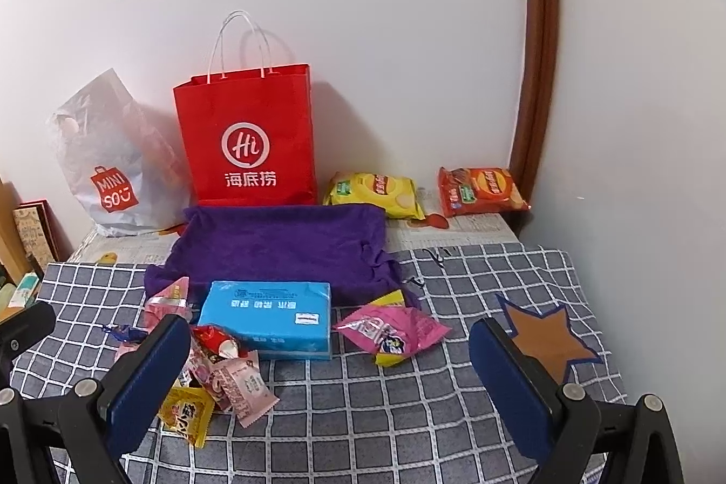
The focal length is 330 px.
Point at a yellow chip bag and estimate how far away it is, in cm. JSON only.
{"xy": [390, 193], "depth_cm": 63.8}
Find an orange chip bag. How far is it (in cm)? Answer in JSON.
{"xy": [468, 190], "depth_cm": 64.2}
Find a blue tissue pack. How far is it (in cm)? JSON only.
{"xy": [282, 320], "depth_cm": 36.4}
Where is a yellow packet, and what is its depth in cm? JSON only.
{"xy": [186, 410], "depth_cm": 28.5}
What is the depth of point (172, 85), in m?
0.58
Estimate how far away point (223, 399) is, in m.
0.32
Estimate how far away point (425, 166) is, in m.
0.71
